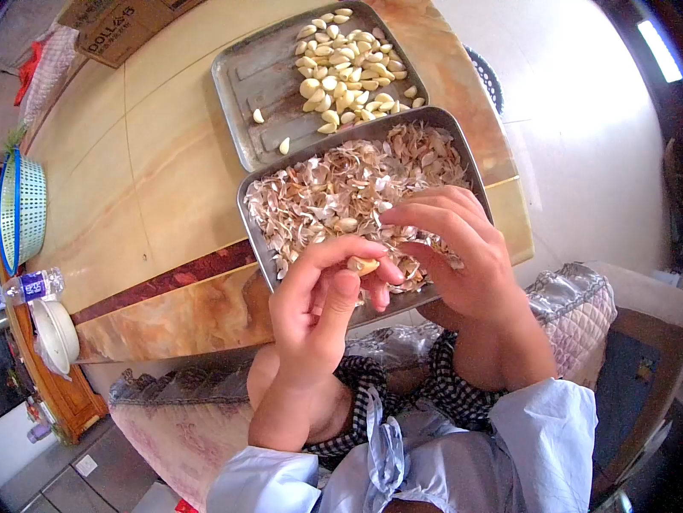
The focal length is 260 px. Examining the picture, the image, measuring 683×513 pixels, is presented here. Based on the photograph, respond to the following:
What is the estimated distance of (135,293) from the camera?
0.34 meters

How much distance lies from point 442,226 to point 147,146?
41.4cm

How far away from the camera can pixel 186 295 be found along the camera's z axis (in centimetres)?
33.2

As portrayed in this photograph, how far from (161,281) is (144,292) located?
53 mm

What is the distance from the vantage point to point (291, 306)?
149mm

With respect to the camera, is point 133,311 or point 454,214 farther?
point 133,311

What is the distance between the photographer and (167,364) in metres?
0.84

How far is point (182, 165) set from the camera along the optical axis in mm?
299

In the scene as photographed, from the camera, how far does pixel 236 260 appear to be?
32.1cm

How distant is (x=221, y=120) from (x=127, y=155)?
19.2 centimetres

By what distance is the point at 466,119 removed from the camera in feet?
0.89

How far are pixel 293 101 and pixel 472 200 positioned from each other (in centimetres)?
24.0

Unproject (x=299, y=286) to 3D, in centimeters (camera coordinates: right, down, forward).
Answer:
(-2.3, 1.7, 14.6)

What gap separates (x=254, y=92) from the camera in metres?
0.28

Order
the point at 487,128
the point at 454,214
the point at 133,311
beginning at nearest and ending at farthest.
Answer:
1. the point at 454,214
2. the point at 487,128
3. the point at 133,311

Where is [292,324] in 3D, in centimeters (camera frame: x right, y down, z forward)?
(-2.9, 4.1, 15.2)

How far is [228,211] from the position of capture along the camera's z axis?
30.7 centimetres

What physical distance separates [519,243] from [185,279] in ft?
1.54

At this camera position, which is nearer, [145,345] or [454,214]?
[454,214]

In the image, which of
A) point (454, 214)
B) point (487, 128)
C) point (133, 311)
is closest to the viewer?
point (454, 214)

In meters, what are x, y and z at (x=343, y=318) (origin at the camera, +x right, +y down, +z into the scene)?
(0.001, 0.035, 0.147)

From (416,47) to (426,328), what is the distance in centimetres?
58.3
